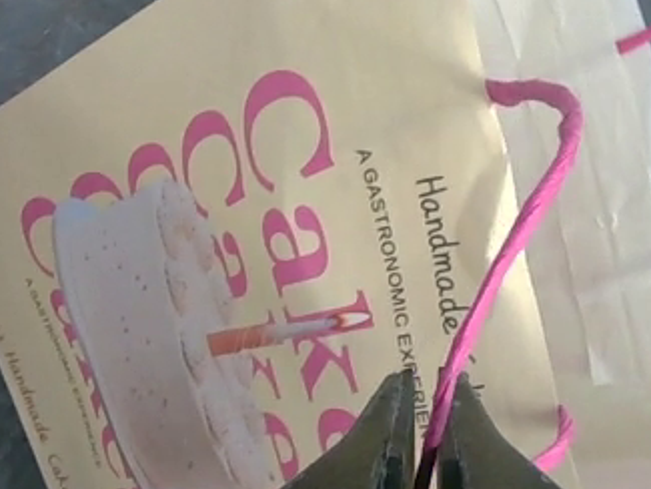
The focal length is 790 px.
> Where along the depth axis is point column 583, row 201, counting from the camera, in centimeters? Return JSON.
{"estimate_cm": 28.2}
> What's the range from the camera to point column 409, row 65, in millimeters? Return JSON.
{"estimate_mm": 182}
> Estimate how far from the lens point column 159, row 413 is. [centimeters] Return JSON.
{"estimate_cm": 26.3}
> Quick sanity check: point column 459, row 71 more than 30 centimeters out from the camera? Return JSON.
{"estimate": false}
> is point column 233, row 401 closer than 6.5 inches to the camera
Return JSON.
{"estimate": false}
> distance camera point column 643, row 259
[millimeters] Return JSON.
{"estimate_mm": 275}
